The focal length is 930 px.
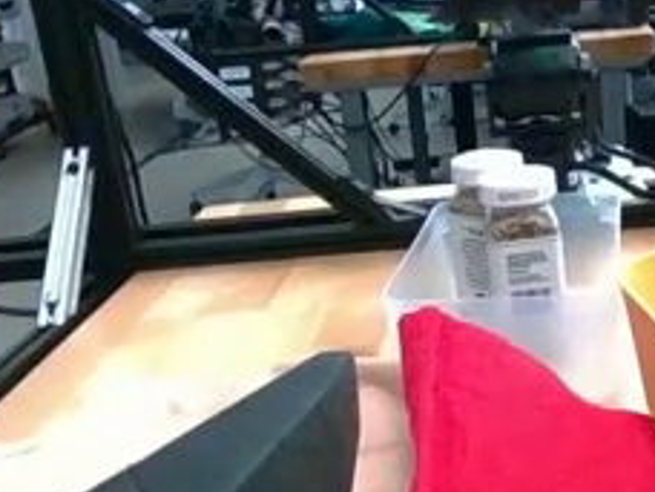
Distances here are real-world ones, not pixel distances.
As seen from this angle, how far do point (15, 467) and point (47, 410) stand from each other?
64 mm

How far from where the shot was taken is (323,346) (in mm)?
562

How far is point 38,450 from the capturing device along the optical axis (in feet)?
1.608

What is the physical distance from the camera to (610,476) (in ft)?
1.077

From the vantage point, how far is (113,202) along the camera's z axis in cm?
80.7

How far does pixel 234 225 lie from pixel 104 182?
10.8cm

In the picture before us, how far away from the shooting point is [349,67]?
1218 mm

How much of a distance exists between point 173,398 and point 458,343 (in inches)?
7.24

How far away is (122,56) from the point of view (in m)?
0.827

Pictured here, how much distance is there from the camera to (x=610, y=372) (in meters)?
0.473

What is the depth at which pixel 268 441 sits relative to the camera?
8.3cm

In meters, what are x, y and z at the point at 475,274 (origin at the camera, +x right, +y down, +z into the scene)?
(0.088, 0.017, 0.544)

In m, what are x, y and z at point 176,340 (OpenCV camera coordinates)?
(-0.089, 0.058, 0.603)

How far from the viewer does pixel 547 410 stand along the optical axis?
1.189ft

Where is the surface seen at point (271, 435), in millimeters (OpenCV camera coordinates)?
(-4, 17, 84)
